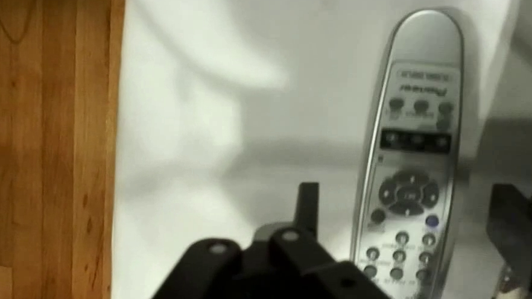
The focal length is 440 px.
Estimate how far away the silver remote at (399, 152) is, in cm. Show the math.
Actual size: about 4.7 cm
Edge pixels: (365, 148), (457, 161)
Apparent size = sqrt((457 - 365)^2 + (161 - 148)^2) = 93 px
Depth = focal length * actual size / apparent size = 440 * 4.7 / 93 = 22.2 cm
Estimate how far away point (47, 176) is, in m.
0.861
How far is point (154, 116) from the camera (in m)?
0.249
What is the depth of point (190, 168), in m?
0.251
